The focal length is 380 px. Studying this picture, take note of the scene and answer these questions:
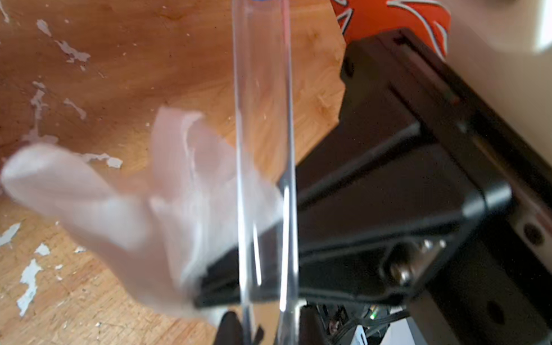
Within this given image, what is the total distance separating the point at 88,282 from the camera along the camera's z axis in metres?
0.211

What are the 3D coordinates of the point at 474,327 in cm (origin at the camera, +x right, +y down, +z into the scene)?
(6.5, 4.7, 13.2)

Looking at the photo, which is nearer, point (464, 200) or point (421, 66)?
point (464, 200)

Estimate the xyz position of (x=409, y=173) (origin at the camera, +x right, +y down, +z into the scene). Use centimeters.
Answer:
(3.9, 0.0, 11.1)

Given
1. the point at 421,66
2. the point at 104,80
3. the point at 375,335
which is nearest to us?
the point at 421,66

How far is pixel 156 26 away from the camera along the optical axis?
0.277m

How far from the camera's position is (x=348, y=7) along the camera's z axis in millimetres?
648

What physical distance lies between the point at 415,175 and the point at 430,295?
4.8 cm

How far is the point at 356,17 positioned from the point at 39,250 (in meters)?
0.603

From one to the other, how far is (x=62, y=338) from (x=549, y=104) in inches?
8.70

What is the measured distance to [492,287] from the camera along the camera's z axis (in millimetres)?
122

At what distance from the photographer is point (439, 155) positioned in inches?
4.33

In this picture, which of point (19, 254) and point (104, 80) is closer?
point (19, 254)

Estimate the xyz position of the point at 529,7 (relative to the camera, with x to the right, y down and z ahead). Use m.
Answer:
(0.044, -0.027, 0.062)

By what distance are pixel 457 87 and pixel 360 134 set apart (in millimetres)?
36

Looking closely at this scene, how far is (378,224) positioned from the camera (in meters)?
0.108

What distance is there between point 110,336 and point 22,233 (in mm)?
70

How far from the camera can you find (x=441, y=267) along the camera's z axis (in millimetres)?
134

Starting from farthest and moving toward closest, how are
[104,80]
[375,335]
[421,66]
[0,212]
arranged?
[375,335], [104,80], [0,212], [421,66]

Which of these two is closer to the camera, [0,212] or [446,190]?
[446,190]

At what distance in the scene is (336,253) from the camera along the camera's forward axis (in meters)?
0.113

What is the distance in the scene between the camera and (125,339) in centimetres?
22.4
